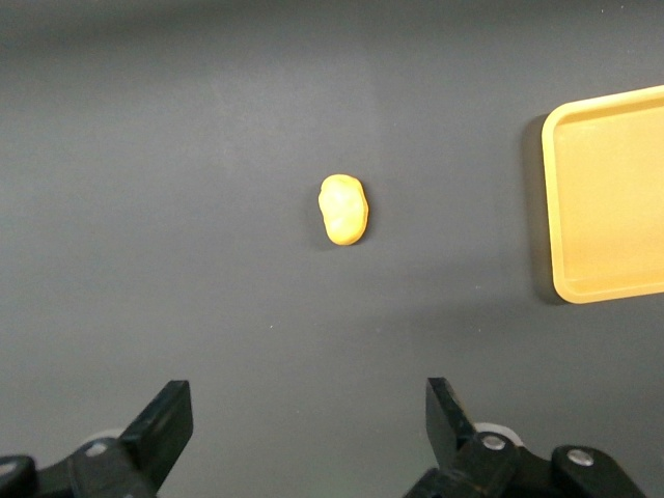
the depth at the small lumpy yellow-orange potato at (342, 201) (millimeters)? Approximately 515 mm.
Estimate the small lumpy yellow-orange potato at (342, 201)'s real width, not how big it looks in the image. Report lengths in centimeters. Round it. roughly 6 cm
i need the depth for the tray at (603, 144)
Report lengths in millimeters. Close to 522 mm.
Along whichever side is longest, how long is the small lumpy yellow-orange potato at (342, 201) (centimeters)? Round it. Looks like 9 cm.
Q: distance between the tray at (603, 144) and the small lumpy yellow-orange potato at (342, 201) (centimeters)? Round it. Straight line: 35 cm.
